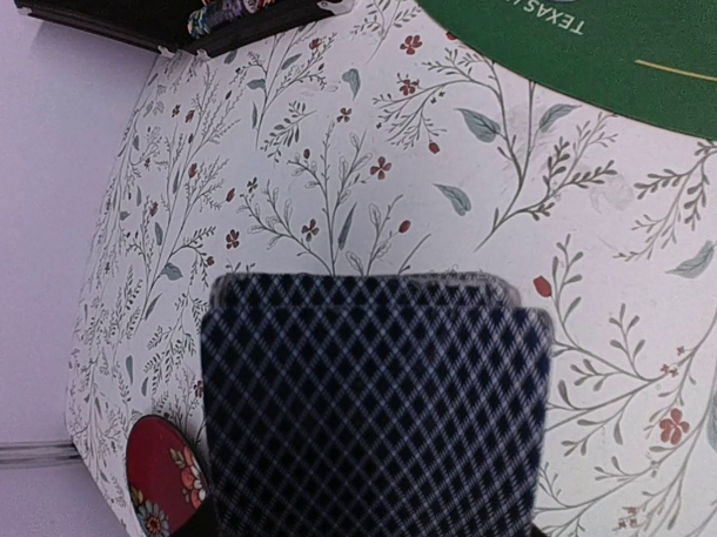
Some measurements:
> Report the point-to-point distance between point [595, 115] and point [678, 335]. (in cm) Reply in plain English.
The straight-line distance between point [595, 115] and point [678, 335] is 11.7 cm.
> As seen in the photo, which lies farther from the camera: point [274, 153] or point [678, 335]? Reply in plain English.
Between point [274, 153] and point [678, 335], the greater distance from the camera belongs to point [274, 153].
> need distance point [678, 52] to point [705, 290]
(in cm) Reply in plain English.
The actual distance between point [678, 52] and point [705, 290] is close to 12.8 cm.
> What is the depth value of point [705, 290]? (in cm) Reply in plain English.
Point [705, 290] sits 13.6 cm from the camera.
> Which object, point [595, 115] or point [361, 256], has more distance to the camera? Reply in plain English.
Of point [595, 115] and point [361, 256], the camera is farther from point [361, 256].
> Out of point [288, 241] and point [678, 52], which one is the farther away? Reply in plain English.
Between point [678, 52] and point [288, 241], the one that lies farther from the camera is point [288, 241].
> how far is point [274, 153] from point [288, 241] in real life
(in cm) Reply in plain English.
The real-world distance between point [288, 241] and point [274, 153] is approximately 7.4 cm.
